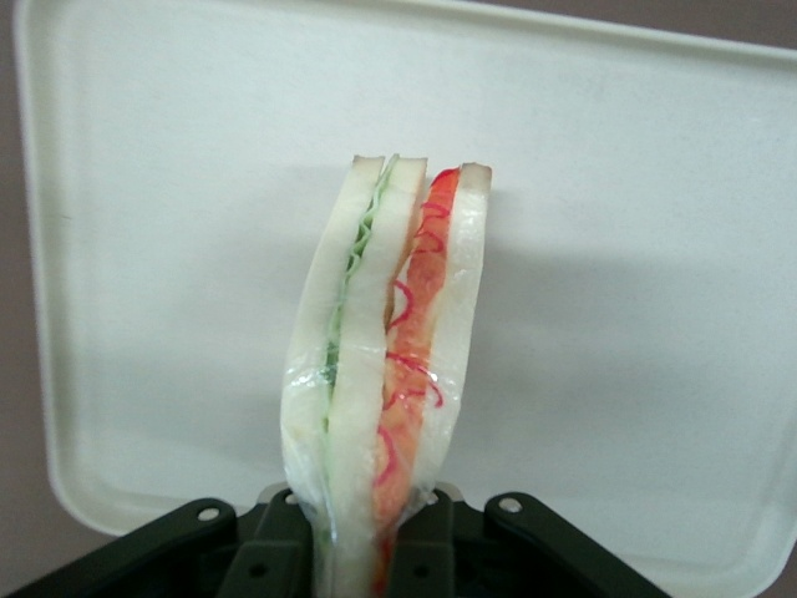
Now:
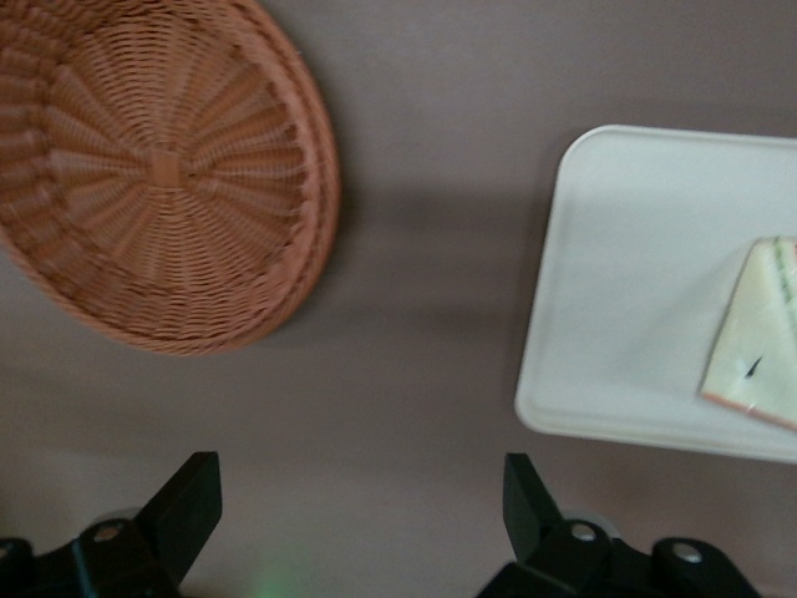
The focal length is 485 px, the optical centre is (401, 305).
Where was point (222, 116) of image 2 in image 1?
out of view
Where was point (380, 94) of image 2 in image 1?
out of view
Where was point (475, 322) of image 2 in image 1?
out of view
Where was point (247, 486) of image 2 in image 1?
out of view
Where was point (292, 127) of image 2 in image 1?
out of view
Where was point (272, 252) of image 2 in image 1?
out of view
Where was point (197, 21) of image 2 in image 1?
out of view
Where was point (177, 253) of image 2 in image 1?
out of view
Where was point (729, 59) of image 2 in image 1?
out of view
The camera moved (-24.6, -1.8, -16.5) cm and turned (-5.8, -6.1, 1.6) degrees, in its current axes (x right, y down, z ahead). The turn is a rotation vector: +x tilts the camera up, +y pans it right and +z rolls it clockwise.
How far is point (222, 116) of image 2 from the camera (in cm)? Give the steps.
Same point in image 1: out of view, so can't triangulate
Estimated depth ~ 36.8 cm
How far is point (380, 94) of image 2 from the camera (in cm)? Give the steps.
Same point in image 1: out of view, so can't triangulate
Estimated depth ~ 36.0 cm
